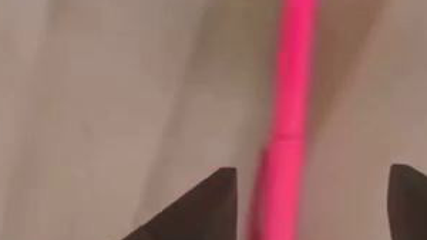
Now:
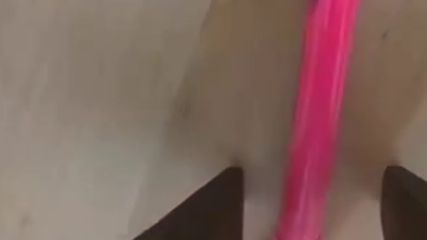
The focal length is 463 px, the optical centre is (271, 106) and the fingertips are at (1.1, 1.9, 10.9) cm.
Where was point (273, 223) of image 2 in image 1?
[267, 121]
